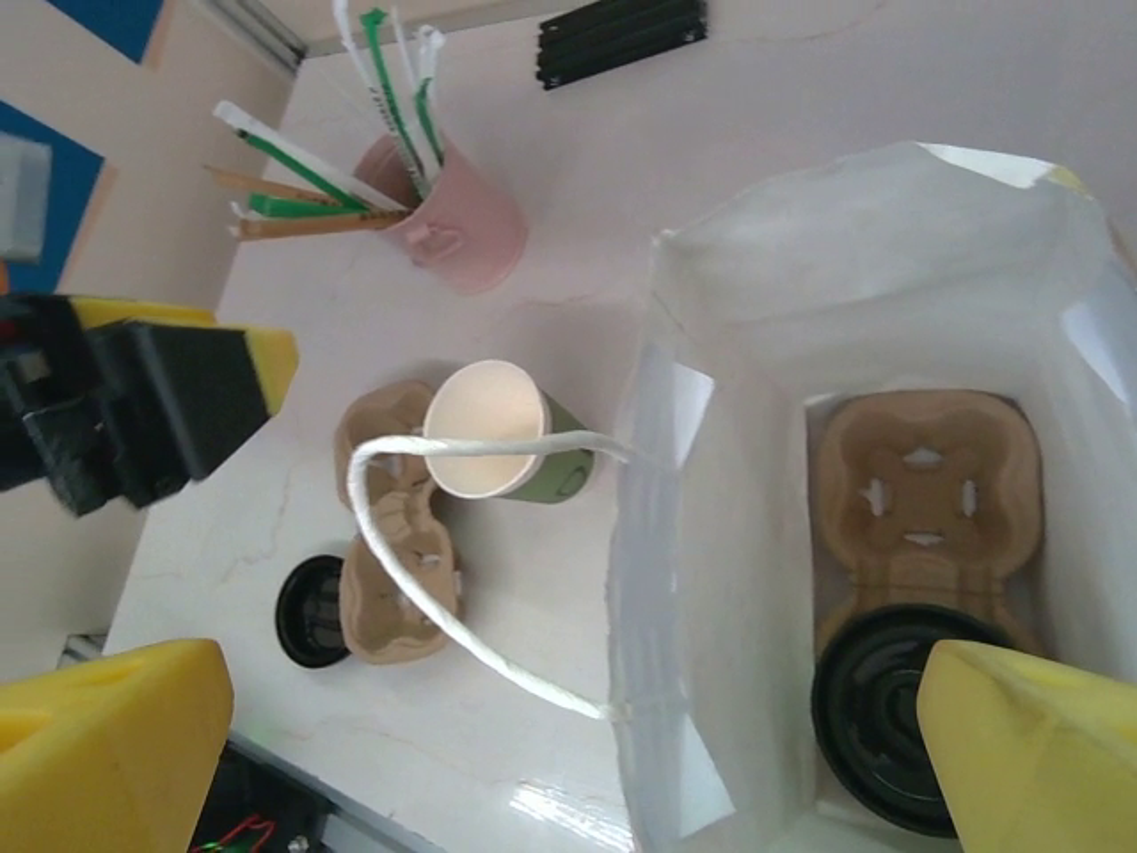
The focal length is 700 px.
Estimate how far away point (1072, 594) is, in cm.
30.3
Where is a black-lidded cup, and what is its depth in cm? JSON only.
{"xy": [880, 720], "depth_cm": 28.0}
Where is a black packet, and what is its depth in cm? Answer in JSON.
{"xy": [622, 32], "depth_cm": 57.8}
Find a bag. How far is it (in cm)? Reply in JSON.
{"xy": [835, 302], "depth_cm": 26.1}
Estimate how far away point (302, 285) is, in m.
0.717
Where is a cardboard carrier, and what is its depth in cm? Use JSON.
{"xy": [924, 484], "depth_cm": 40.4}
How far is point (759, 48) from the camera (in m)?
0.535
